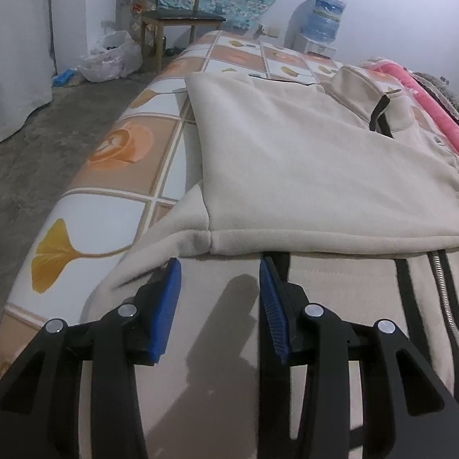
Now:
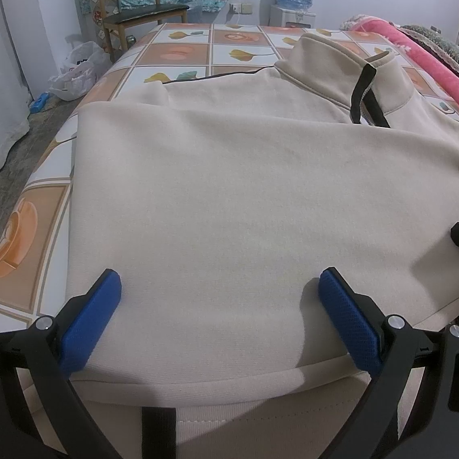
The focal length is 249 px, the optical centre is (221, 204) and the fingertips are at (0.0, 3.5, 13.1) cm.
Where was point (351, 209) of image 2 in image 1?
[370, 176]
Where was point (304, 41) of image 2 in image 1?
[344, 71]
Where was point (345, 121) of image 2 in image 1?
[366, 129]
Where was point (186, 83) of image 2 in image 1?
[260, 79]
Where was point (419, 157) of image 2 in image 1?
[413, 161]
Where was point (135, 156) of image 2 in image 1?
[243, 112]
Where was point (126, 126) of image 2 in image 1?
[234, 93]
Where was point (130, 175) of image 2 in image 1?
[241, 122]
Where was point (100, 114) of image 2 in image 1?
[212, 79]
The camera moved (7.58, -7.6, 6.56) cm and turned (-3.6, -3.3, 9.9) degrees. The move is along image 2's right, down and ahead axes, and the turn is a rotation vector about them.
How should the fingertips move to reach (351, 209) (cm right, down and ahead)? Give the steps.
Same point in image 1: (370, 176)
Lens distortion: too large to triangulate
Estimated depth ≈ 14.8 cm
Right of the camera ≈ 8.6 cm
Down from the camera ≈ 0.3 cm
From the fingertips = (right, down, depth) − fingertips = (8.6, 0.3, 14.8) − (0.0, 3.5, 13.1) = (8.6, -3.2, 1.7) cm
Between the fingers? no
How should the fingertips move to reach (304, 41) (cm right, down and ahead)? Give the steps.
Same point in image 1: (344, 71)
Lens distortion: too large to triangulate
Estimated depth ≈ 21.7 cm
Right of the camera ≈ 9.1 cm
Down from the camera ≈ -17.7 cm
From the fingertips = (right, down, depth) − fingertips = (9.1, -17.7, 21.7) − (0.0, 3.5, 13.1) = (9.1, -21.2, 8.6) cm
Between the fingers? no
